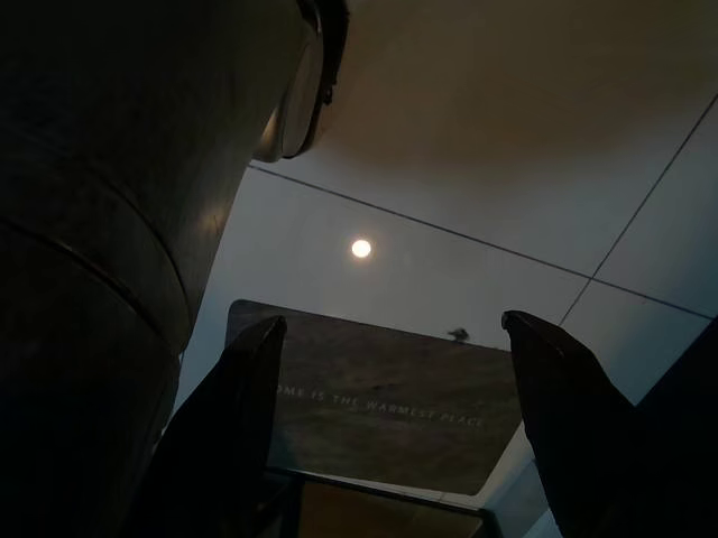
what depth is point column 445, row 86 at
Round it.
Approximately 54 centimeters
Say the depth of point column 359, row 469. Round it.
Approximately 87 centimeters
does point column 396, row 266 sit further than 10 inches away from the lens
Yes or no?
Yes
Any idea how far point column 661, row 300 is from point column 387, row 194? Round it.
Approximately 46 centimeters
